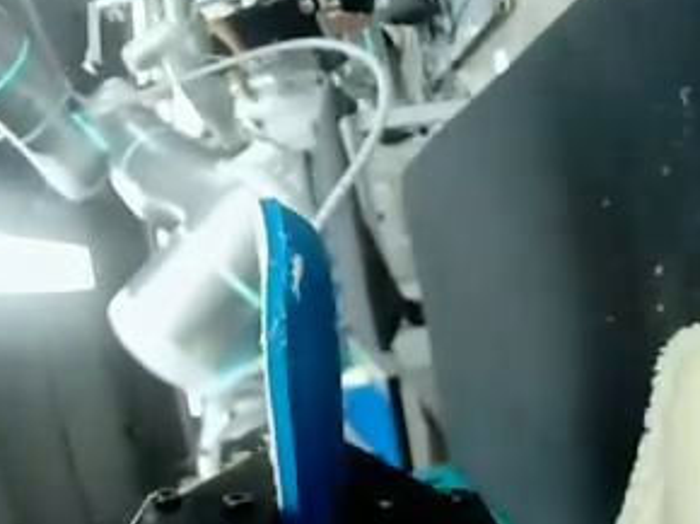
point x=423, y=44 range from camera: 230.6 centimeters
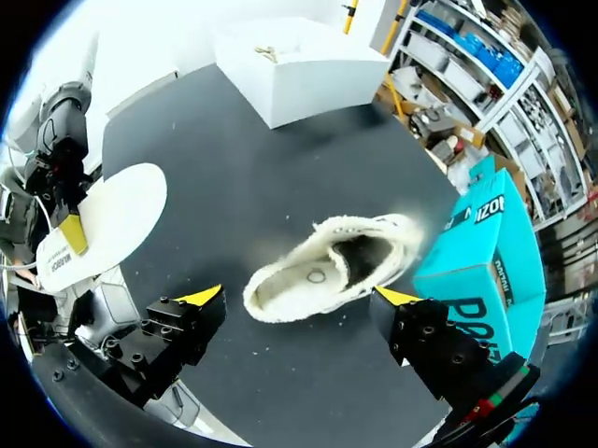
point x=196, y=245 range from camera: 25.7 centimeters
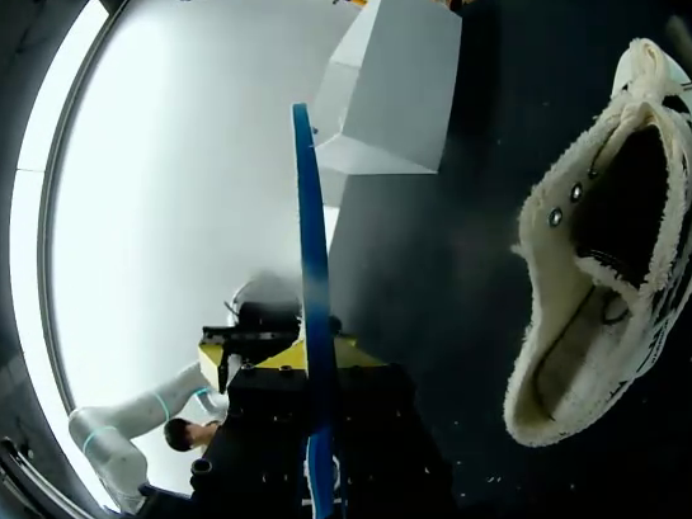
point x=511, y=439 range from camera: 15.0 centimeters
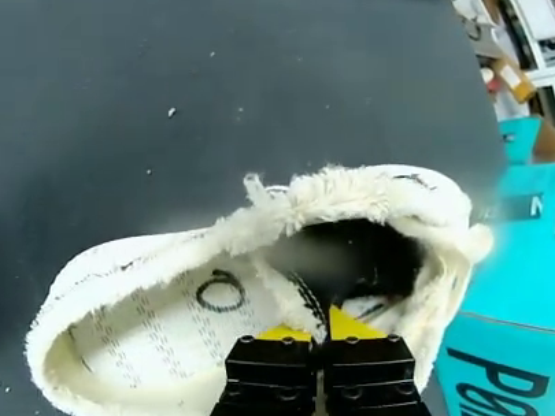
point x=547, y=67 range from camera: 102.6 centimeters
